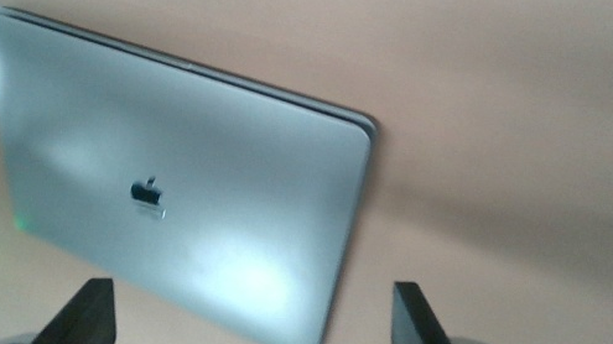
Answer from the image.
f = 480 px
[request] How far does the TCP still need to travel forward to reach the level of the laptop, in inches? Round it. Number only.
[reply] 7
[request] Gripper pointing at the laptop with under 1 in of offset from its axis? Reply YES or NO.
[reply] NO.
